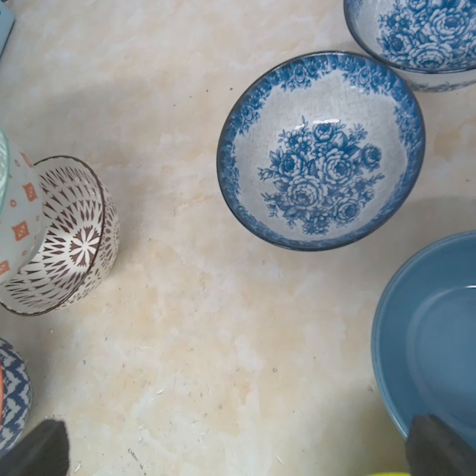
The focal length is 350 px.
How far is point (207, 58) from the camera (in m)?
0.321
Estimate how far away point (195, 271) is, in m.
0.268
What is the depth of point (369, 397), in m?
0.209
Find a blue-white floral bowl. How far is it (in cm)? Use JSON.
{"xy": [321, 139], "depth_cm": 25.9}
